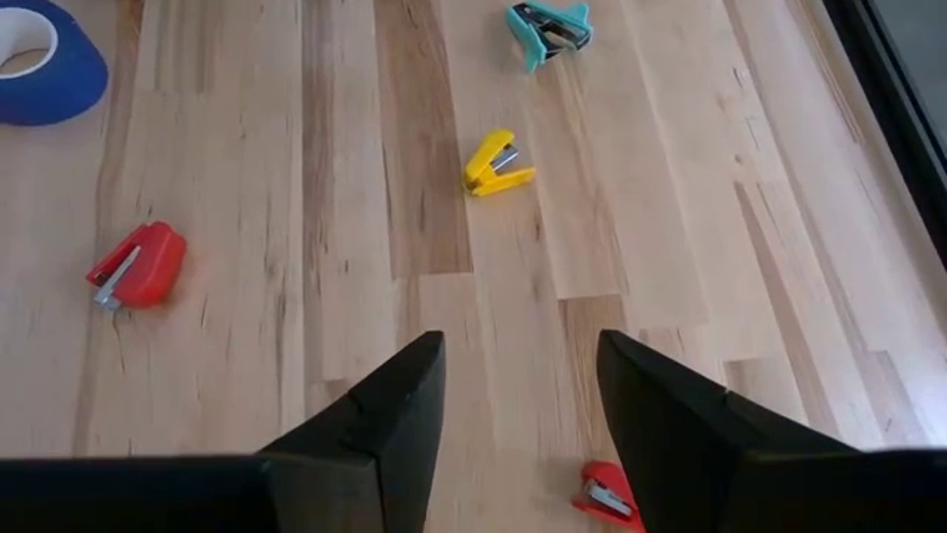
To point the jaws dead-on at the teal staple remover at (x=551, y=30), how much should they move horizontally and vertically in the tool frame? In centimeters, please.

right by 3.4, up by 9.2

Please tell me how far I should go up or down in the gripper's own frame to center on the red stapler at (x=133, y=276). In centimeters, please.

down by 2.3

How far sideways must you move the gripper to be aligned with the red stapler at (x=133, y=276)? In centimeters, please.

left by 16.9

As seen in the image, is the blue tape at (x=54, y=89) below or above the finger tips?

above

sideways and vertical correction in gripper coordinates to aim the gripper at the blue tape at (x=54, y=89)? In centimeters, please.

left by 22.4, up by 5.6

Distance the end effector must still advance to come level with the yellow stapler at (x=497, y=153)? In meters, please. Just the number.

0.180

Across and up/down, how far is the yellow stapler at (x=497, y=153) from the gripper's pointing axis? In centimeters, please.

left by 0.2, up by 2.1

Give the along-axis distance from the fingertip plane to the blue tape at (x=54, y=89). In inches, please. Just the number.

6.1

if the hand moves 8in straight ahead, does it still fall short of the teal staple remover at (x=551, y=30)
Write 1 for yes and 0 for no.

1

